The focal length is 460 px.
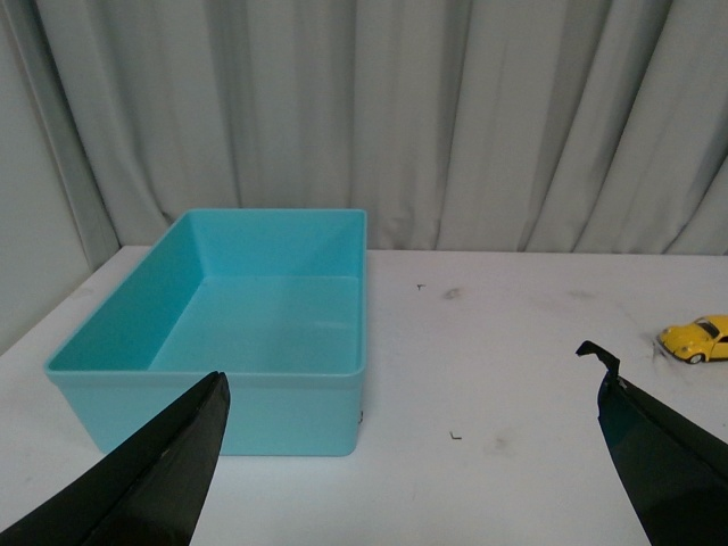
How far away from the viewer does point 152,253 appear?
494 millimetres

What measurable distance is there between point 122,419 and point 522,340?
0.41 m

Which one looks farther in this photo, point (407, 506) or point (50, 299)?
point (50, 299)

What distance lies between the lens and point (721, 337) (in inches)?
18.50

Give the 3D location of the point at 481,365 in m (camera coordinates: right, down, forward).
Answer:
(0.126, 0.092, 0.485)

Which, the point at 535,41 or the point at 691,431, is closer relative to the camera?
the point at 691,431

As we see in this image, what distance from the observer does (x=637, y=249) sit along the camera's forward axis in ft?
2.20

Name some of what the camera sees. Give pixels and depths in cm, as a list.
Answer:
- toy (696, 337): 47.8 cm
- box (245, 330): 52.7 cm

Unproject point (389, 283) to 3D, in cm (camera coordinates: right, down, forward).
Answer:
(3.6, 0.6, 63.5)

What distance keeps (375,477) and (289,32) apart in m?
0.48

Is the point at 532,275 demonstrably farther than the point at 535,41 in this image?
Yes

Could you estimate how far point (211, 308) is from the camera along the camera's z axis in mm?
566

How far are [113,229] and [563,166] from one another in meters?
0.66

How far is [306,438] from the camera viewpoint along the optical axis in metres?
0.37

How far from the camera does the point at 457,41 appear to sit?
1.743 ft

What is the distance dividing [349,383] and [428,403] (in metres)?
0.14

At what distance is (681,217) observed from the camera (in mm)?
642

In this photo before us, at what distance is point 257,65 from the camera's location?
0.55 metres
